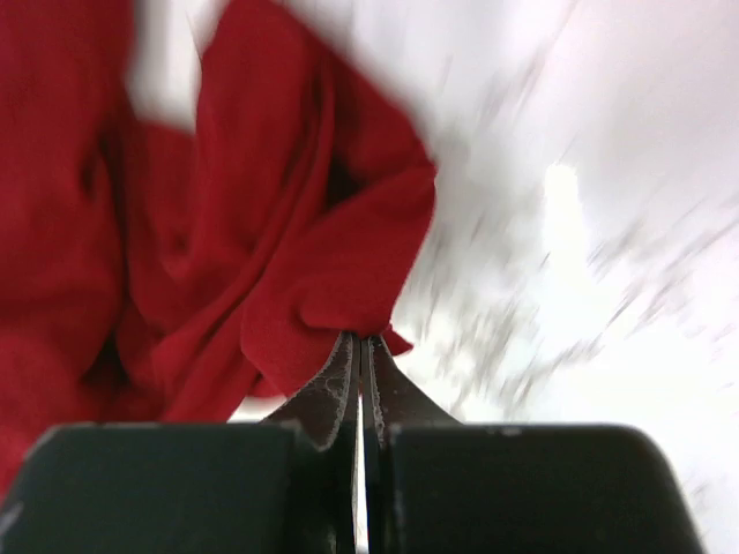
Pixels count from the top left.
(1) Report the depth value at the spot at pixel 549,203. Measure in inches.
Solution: Around 8.6 in.
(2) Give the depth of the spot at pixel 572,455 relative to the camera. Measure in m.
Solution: Around 0.033 m.
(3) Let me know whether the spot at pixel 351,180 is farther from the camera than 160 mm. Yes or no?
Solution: Yes.
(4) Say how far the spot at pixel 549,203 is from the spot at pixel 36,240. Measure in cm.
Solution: Around 27.0 cm.
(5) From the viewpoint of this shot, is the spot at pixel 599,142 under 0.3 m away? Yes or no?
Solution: Yes.
